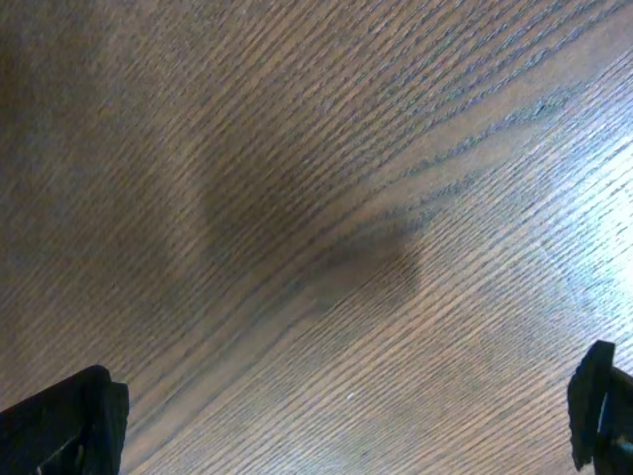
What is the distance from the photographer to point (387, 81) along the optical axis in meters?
0.127

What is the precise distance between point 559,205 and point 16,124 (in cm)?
17.7

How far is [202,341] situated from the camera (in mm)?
158

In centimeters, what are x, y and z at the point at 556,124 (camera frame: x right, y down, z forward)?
(7.1, -3.3, 12.5)

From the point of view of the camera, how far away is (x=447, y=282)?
0.142 meters

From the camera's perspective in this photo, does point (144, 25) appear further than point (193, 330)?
No

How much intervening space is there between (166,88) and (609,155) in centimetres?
13.6

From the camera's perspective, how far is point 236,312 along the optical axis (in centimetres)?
15.4

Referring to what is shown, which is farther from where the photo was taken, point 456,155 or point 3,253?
point 3,253

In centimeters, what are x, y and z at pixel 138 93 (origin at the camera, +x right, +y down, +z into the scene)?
(-5.6, -4.5, 13.6)

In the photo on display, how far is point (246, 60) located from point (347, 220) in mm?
58

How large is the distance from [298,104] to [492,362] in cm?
10.8

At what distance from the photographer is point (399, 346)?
0.150 meters

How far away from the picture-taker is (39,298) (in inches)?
6.35

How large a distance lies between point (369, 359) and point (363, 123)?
8.1cm

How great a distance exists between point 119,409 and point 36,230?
0.093m

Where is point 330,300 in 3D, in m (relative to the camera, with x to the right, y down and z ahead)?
(0.005, 0.021, 0.148)

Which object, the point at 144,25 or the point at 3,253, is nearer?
the point at 144,25

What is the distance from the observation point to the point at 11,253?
15.7 cm

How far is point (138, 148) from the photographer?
0.141 metres

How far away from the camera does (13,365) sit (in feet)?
0.561
